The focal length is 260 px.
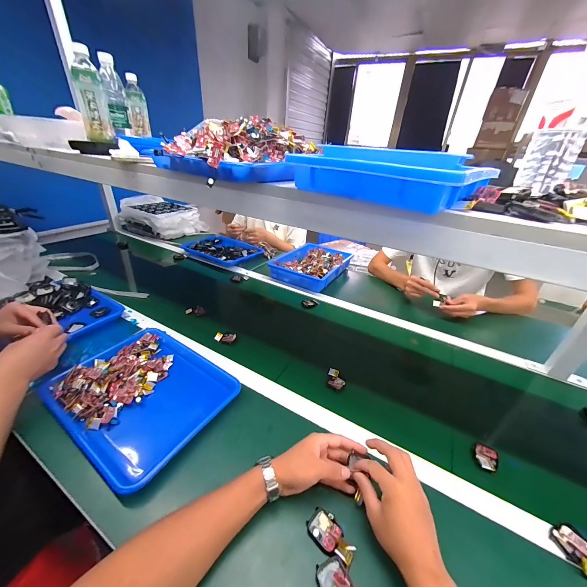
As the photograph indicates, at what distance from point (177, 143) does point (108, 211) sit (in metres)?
1.147

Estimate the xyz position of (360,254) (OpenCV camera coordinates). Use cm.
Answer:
(38.0, -22.4, 146.1)

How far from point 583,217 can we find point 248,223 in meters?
1.249

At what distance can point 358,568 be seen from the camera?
12.89 inches

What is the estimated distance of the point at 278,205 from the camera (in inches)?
15.72

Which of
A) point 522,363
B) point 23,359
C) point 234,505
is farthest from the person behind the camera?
point 522,363

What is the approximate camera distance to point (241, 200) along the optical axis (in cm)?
40.6

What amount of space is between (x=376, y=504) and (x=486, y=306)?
2.522 ft

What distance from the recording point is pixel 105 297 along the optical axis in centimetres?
75.7

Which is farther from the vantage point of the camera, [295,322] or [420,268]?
[420,268]

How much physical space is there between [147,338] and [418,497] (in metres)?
0.614

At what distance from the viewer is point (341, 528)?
36.0cm

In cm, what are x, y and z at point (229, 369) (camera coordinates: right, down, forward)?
(-24.5, 29.3, 98.6)

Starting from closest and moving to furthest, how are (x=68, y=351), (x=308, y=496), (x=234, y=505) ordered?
(x=234, y=505) < (x=308, y=496) < (x=68, y=351)

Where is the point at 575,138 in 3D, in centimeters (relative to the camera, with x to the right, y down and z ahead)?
(45.3, -24.9, 41.2)

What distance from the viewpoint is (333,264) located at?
40.44 inches

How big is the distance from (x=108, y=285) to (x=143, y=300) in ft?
2.404

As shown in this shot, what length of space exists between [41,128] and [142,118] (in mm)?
290

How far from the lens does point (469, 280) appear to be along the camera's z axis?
99.8 cm

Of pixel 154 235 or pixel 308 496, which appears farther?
pixel 154 235

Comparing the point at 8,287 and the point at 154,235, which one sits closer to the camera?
the point at 8,287

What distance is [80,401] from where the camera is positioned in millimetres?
483

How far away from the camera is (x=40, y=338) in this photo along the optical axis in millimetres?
501
